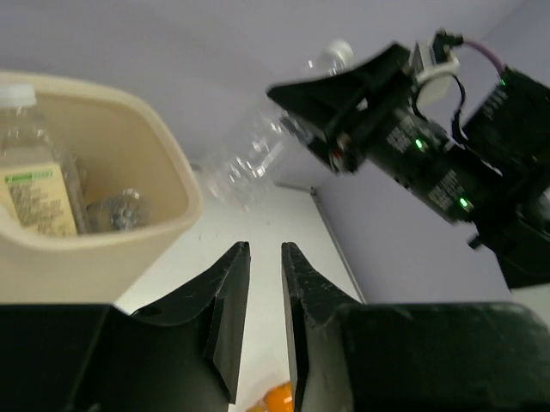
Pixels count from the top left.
### Find out if the point at x=125, y=260 is farther than 200 mm from the camera
Answer yes or no.
Yes.

### What's the camera depth reading for the point at x=247, y=330? Reply in plain English.
Close to 641 mm.

### What's the distance to the point at x=510, y=96 from the camera position? Reply in plain English.
I'd estimate 236 mm.

### quick q: the point at x=141, y=15 farther from cam than the point at x=291, y=271? Answer yes or no.
Yes.

### Tell me the distance from the camera to the point at x=222, y=12. Reply in plain English.
That's 565 mm.

### I need to know if the point at x=125, y=38 is closer than 1000 mm to the camera. Answer yes or no.
Yes.

### Straight-line distance, the point at x=247, y=330 to the point at x=125, y=260? Reply in plain English.
It comes to 361 mm.

### If you measured straight from the point at x=125, y=38 to the point at x=222, y=12 with a ruler, what would you get? Reply in plain English.
They're about 166 mm apart.

